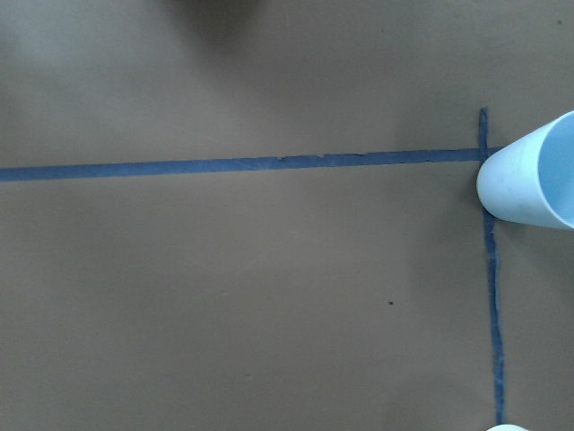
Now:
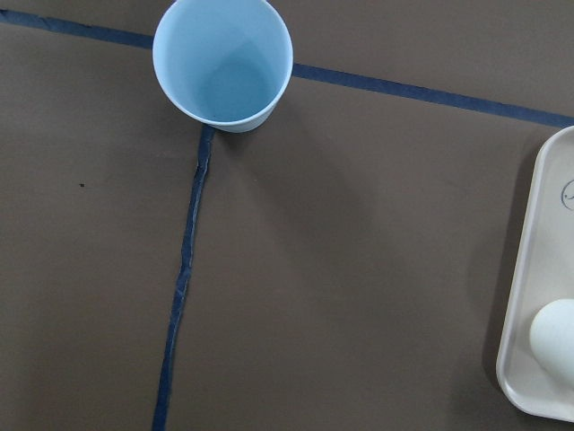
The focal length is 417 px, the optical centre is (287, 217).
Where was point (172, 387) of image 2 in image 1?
out of view
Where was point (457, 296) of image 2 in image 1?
out of view
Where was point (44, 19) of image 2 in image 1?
[322, 157]
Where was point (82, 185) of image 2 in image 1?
[391, 303]
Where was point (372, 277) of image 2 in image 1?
out of view
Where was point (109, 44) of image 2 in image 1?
[385, 166]
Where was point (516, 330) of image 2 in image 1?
out of view
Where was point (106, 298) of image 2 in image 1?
[437, 402]
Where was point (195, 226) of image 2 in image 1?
[499, 314]
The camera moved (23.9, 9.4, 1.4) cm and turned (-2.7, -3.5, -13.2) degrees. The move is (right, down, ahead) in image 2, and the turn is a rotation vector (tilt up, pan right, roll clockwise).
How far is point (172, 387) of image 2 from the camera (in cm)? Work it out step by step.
In image 1: out of view, so can't triangulate
Depth ≈ 31.5 cm
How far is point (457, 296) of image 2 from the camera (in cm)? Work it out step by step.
In image 1: out of view, so can't triangulate
Depth ≈ 32.2 cm
